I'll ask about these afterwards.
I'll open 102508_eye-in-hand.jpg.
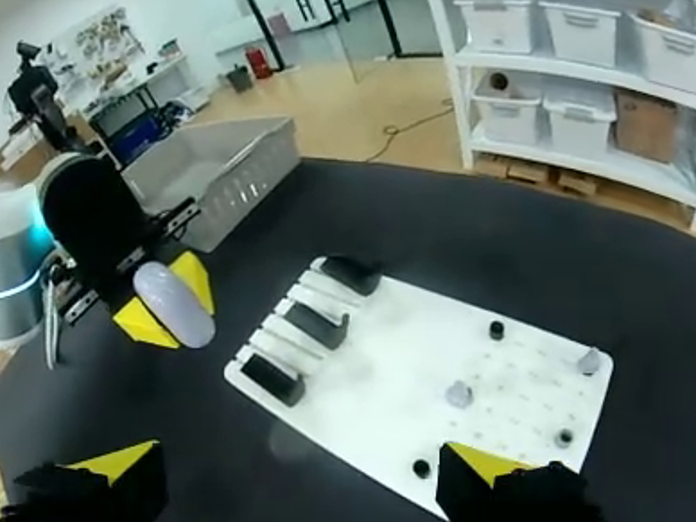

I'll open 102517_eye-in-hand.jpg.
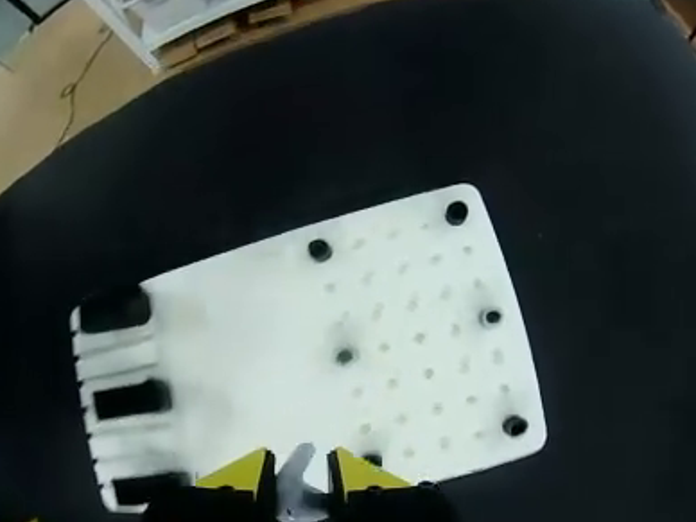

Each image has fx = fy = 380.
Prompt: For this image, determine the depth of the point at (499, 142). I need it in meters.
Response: 0.223

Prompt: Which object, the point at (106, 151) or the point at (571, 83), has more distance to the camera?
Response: point at (106, 151)

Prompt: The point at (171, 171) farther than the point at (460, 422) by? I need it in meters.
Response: 0.071

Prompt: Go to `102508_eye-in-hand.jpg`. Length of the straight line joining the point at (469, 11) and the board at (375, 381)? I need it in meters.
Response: 1.450

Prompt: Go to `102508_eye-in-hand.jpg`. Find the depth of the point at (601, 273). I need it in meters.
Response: 0.290

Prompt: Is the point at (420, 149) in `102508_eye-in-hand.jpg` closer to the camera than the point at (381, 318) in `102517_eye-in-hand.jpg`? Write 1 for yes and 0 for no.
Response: 0

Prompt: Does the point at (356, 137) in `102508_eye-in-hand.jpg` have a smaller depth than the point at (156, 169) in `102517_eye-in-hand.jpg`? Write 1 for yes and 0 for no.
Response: 0

